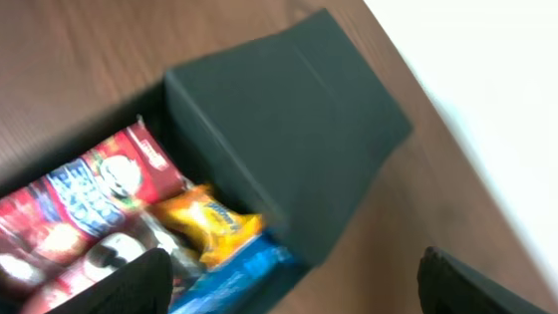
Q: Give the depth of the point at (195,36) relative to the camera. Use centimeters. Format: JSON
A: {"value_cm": 36.2}
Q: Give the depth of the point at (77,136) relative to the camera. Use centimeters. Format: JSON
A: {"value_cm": 30.5}
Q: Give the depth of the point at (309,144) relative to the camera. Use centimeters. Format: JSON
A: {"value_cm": 32.0}
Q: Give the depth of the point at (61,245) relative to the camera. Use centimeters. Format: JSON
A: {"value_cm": 23.7}
